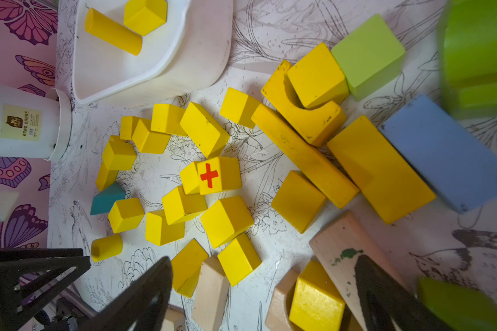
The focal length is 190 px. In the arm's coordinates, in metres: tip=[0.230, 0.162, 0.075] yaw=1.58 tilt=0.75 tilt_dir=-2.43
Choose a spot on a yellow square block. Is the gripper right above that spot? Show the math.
Yellow square block: pixel (298, 201)
Spot straight below the gripper: (307, 233)
Gap right in the image ≈ 0.003 m
Gap up in the image ≈ 0.027 m
Image right, in the arm's axes = (cos(yaw), sin(yaw)) = (cos(1.58), sin(1.58)) = (-0.009, 1.000)
Image up, in the arm's axes = (-sin(yaw), cos(yaw)) = (-1.000, -0.009)
Move = gap right × image right + gap up × image up = 0.003 × (-0.009, 1.000) + 0.027 × (-1.000, -0.009) = (-0.027, 0.003) m
New position = tip + move = (0.230, 0.162) + (-0.027, 0.003) = (0.203, 0.165) m
Length of the move = √((-0.027)² + 0.003²) = 0.027 m
Lined up (within 0.02 m)? 0.027 ≥ 0.02, so no
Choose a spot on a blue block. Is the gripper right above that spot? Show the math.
Blue block: pixel (452, 160)
Spot straight below the gripper: (307, 233)
Gap right in the image ≈ 0.085 m
Gap up in the image ≈ 0.051 m
Image right, in the arm's axes = (cos(yaw), sin(yaw)) = (cos(1.58), sin(1.58)) = (-0.009, 1.000)
Image up, in the arm's axes = (-sin(yaw), cos(yaw)) = (-1.000, -0.009)
Move = gap right × image right + gap up × image up = 0.085 × (-0.009, 1.000) + 0.051 × (-1.000, -0.009) = (-0.052, 0.085) m
New position = tip + move = (0.230, 0.162) + (-0.052, 0.085) = (0.178, 0.247) m
Length of the move = √((-0.052)² + 0.085²) = 0.100 m
Lined up (within 0.02 m)? 0.100 ≥ 0.02, so no
